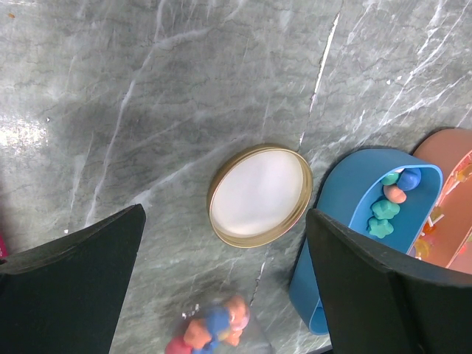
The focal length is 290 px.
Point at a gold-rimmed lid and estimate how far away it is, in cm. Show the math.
Location: (259, 192)
Edges: (217, 235), (299, 154)
Span in the image = √((299 - 217)² + (235 - 154)²) = 115 px
Actual span ≈ 8.6 cm
Depth = focal length × actual span / span in the image = 290 × 8.6 / 115 = 21.7 cm
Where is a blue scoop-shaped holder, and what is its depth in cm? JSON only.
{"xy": [352, 186], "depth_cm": 21.6}
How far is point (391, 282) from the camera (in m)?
0.067
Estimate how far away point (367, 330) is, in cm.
7.9
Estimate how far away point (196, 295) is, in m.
0.249
